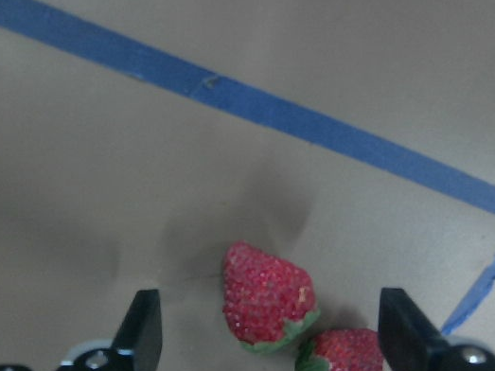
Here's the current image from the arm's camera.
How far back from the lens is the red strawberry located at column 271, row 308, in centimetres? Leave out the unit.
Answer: 13.7
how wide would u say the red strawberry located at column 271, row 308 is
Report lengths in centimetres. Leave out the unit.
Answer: 3.0
